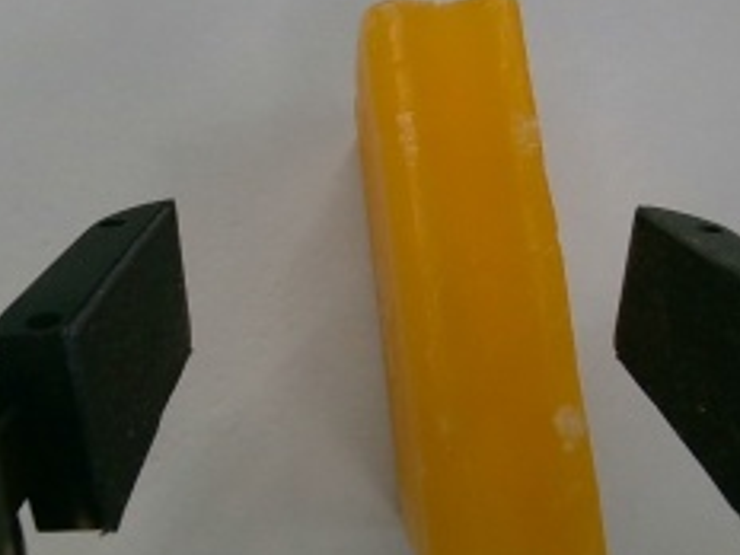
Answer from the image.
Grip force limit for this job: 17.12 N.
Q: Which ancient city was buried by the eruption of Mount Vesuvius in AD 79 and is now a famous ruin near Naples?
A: Pompeii
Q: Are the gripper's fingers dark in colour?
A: Yes, they're black.
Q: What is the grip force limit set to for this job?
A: The grip force limit is 17.12 N.
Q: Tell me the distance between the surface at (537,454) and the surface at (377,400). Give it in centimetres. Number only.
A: 7.0
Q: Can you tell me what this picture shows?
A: A long yellow-orange block with a few pale scuffs lies on a plain pale surface between two black gripper fingers.
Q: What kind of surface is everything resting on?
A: A plain, whitish-grey surface
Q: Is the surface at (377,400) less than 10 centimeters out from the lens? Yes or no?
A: No
